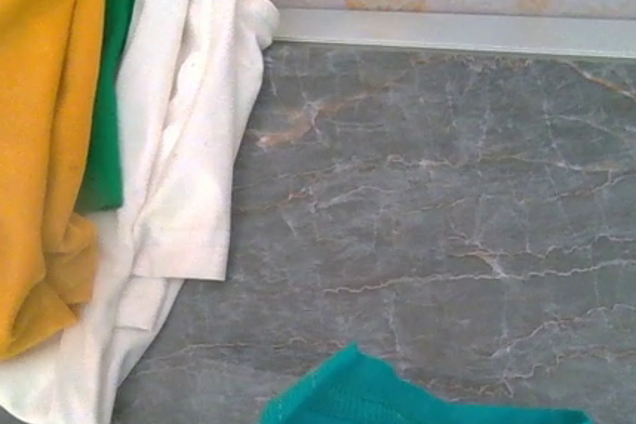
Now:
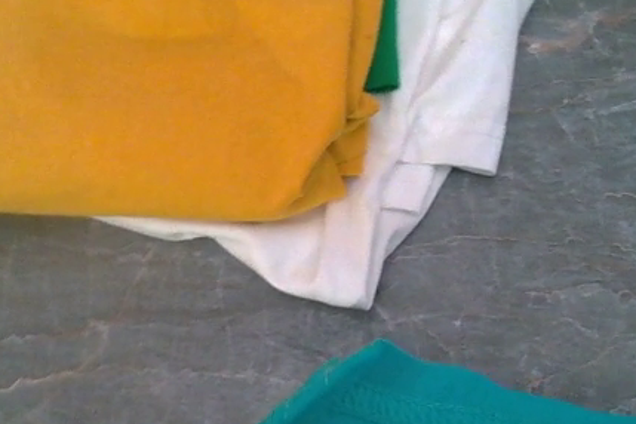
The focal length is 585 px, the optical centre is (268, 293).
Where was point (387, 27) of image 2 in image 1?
[102, 148]
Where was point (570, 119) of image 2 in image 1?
[294, 214]
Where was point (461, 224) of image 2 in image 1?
[197, 332]
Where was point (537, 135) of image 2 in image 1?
[265, 233]
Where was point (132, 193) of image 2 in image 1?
out of view
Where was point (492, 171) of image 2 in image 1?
[220, 278]
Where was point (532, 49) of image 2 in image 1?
[262, 143]
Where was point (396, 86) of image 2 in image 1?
[121, 203]
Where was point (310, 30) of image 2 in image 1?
[10, 169]
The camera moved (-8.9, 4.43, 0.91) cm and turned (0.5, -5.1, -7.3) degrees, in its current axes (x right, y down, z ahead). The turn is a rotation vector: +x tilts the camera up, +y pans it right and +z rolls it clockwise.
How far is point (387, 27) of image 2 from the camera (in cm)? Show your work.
In image 1: (102, 148)
Lens distortion: small
Corrected for the turn = (102, 148) rotated by (-0.5, 5.1, 7.3) degrees = (176, 140)
Parallax in x = 176 - 387 = -211 px
Pixels from centre = 176 - 268 = -92 px
Depth = (focal length * move right - pixels from centre * move ahead) / parallax = (585 * (-8.9) - (-92) * 0.91) / (-211) = (-5206.5 - (-83.72)) / (-211) = -5122.78 / (-211) = 24.3 cm
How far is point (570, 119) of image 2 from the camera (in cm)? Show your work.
In image 1: (294, 214)
Lens distortion: small
Corrected for the turn = (294, 214) rotated by (-0.5, 5.1, 7.3) degrees = (356, 226)
Parallax in x = 356 - 570 = -214 px
Pixels from centre = 356 - 268 = 88 px
Depth = (focal length * move right - pixels from centre * move ahead) / parallax = (585 * (-8.9) - 88 * 0.91) / (-214) = (-5206.5 - 80.08) / (-214) = -5286.58 / (-214) = 24.7 cm
